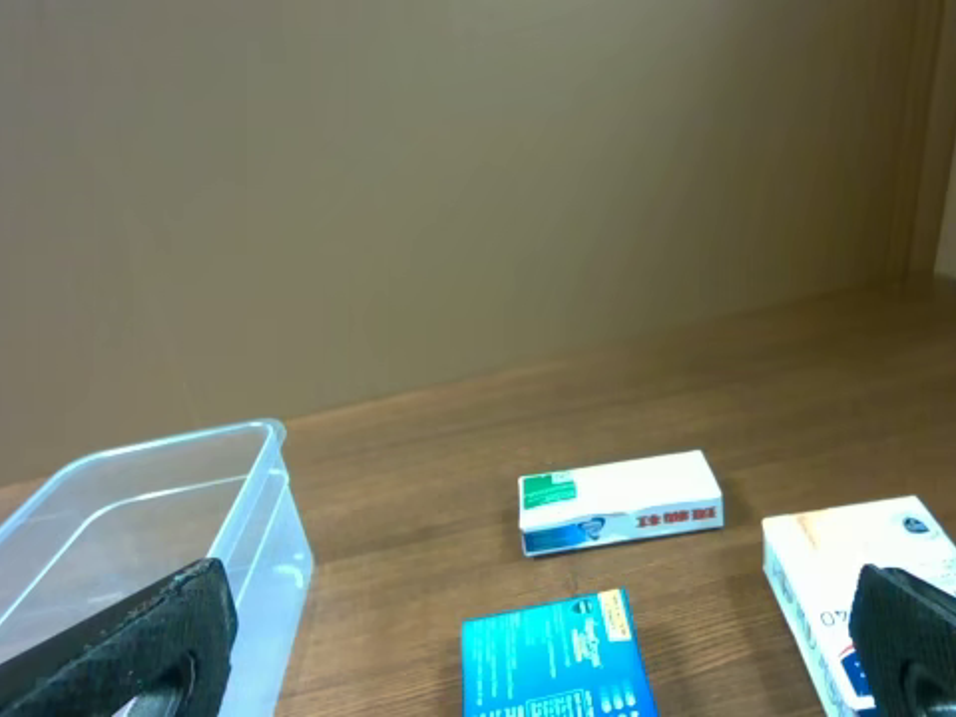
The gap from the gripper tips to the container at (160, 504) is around 38.6 cm.
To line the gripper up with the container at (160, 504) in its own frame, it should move 24.4 cm to the left and 17.3 cm down.
